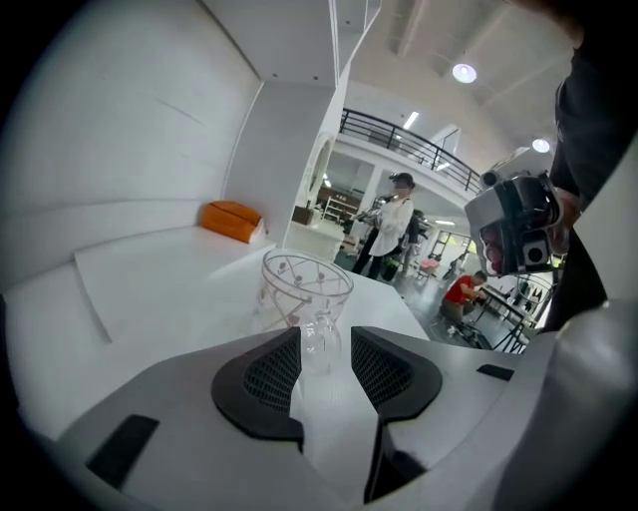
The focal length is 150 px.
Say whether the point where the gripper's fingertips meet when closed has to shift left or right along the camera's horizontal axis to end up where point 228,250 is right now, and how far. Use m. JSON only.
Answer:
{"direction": "left", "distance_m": 0.202}

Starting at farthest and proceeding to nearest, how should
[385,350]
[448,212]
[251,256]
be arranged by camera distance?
1. [448,212]
2. [251,256]
3. [385,350]

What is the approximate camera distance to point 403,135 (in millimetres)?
3093

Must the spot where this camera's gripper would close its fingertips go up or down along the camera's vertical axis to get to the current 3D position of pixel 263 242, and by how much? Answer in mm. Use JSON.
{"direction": "up", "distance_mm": 93}

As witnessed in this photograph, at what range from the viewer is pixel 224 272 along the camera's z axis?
21.8 cm

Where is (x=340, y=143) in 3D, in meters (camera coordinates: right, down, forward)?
(0.423, -2.728, 3.133)

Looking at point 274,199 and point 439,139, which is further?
point 439,139

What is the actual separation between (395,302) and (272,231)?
390 millimetres

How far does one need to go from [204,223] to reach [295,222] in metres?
0.700

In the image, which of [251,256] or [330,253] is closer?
[251,256]

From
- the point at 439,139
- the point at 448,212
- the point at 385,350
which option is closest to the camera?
the point at 385,350

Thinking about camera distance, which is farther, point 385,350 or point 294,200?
point 294,200

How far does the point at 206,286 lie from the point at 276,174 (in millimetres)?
343

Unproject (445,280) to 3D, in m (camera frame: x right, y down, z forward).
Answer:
(3.589, 0.728, 3.702)

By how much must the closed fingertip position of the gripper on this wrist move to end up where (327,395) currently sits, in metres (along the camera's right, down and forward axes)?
(-0.004, 0.076, 0.000)

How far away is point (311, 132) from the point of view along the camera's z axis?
1.123 feet

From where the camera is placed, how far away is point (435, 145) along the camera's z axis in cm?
299.9

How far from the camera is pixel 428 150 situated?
309.0cm

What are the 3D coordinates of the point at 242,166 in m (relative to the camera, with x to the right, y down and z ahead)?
(-0.238, -0.268, 0.379)

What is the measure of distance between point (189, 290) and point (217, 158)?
1.255 ft

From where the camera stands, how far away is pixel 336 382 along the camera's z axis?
125 millimetres

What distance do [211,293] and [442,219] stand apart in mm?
5754

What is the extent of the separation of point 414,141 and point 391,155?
1.021 metres

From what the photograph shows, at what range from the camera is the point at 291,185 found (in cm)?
38.8

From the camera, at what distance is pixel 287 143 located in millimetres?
355

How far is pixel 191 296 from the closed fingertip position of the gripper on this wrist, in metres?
0.172

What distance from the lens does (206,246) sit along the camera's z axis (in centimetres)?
26.2
